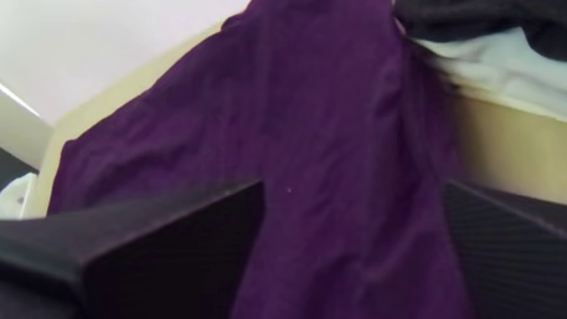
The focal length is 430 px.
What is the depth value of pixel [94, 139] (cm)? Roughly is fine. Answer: Along the camera's viewing axis, pixel [94, 139] is 62 cm out.
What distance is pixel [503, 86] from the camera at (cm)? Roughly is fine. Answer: From the lens, pixel [503, 86] is about 22 cm away.
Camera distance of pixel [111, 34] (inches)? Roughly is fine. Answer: Pixel [111, 34] sits 31 in from the camera.
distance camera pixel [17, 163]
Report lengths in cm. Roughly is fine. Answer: The distance from the camera to pixel [17, 163] is 159 cm.
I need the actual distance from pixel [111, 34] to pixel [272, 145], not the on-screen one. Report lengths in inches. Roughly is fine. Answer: The Euclidean distance from pixel [111, 34] to pixel [272, 145] measures 23 in.
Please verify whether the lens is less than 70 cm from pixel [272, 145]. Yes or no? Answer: Yes.
